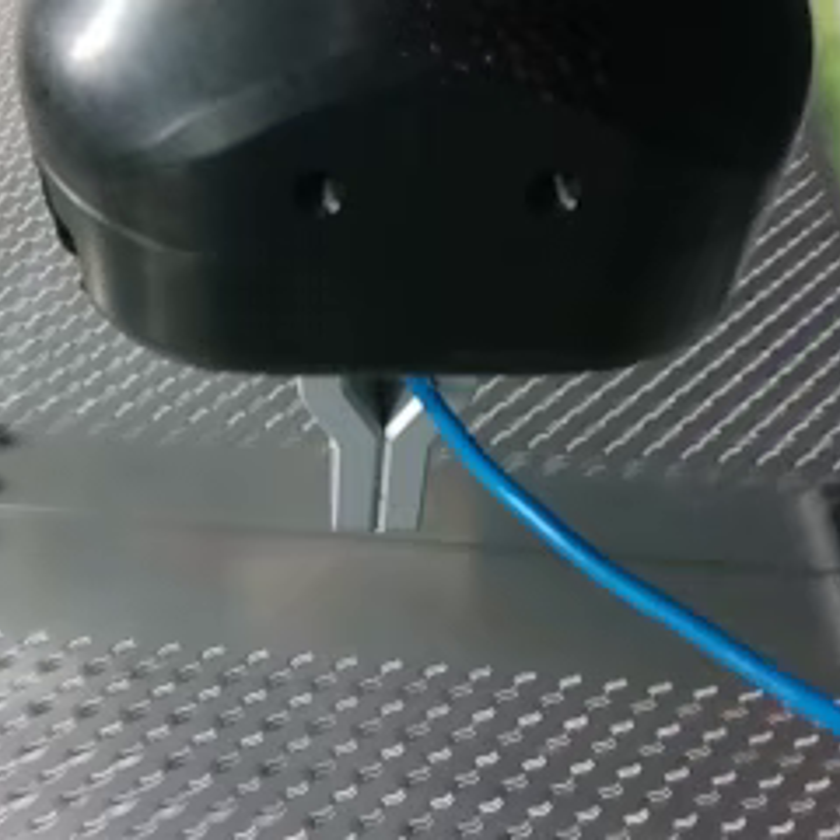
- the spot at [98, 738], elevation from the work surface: 0.0in
